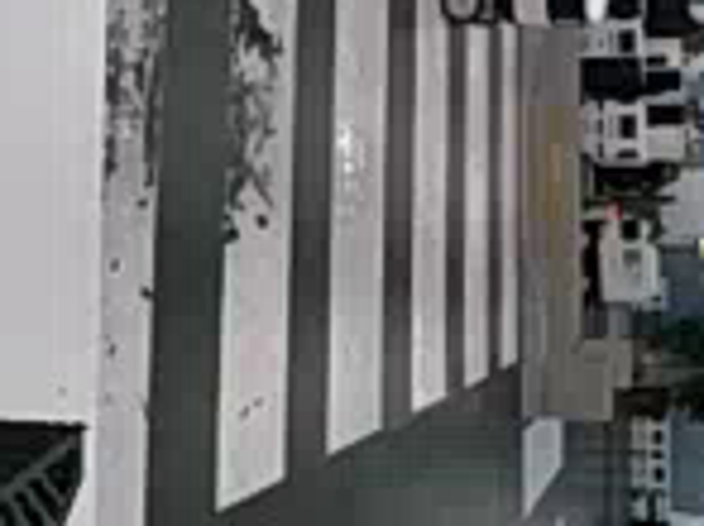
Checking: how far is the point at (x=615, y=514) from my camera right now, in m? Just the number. 12.56
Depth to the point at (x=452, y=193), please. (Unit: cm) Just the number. 472
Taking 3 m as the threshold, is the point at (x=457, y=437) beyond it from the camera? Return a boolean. true
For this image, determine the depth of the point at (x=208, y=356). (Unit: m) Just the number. 2.45
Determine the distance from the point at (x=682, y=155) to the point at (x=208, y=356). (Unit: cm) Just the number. 822
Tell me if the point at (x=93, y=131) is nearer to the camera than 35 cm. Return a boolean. false
